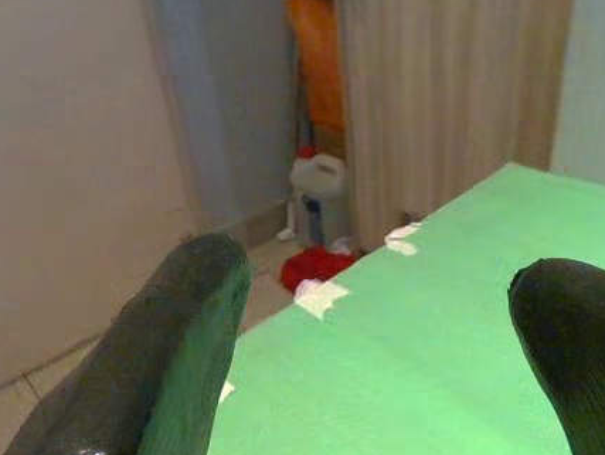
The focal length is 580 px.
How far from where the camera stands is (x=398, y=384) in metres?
0.409

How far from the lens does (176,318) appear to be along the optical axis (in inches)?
2.94

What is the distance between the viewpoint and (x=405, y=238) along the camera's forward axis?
1.881 feet

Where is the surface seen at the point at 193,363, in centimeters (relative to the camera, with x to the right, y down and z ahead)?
(-1.4, 1.8, 7.5)

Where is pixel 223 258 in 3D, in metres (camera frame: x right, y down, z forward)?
(-0.013, 0.005, 0.095)

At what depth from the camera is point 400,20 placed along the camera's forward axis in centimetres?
90.6

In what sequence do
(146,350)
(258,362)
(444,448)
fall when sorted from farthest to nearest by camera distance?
(258,362), (444,448), (146,350)

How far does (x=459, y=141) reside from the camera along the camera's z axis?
2.985 feet

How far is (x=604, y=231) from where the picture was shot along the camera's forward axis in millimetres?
546

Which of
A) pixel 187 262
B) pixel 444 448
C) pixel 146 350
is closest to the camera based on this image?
pixel 146 350

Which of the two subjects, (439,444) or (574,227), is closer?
(439,444)

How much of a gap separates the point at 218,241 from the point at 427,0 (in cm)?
85.7

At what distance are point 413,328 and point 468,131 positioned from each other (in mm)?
517

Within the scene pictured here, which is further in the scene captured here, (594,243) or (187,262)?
(594,243)

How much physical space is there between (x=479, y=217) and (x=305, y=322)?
0.230m

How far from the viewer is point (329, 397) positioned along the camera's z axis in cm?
40.9

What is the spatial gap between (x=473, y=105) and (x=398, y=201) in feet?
0.823

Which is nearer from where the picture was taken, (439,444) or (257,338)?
(439,444)

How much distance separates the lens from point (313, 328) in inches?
18.75

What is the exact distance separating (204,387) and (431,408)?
0.337 metres

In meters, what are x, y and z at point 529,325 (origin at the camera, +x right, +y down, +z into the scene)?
(0.038, 0.017, 0.095)

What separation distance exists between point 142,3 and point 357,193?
512mm

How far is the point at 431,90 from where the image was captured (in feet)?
2.988
